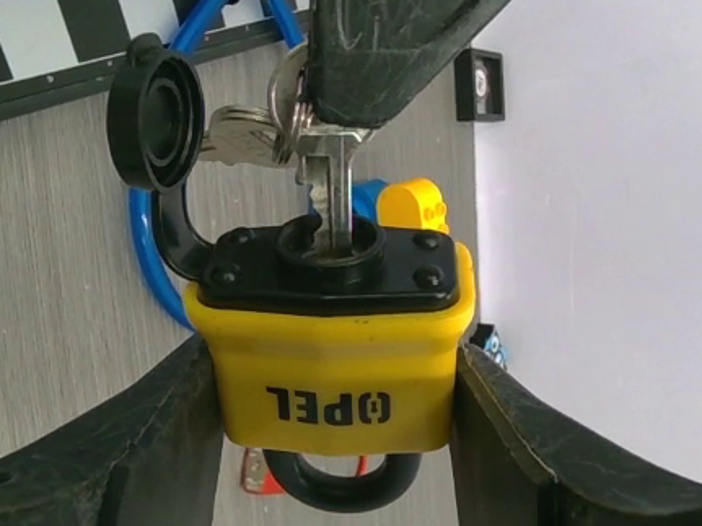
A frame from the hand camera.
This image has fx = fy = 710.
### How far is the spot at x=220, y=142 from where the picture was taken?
12.9 centimetres

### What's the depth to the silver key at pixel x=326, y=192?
12.0 centimetres

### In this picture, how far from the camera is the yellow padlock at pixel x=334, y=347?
11.6 centimetres

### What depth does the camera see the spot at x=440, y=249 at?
12.3 centimetres

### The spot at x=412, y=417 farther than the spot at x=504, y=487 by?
3.7 centimetres

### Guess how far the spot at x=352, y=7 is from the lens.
10.1 centimetres

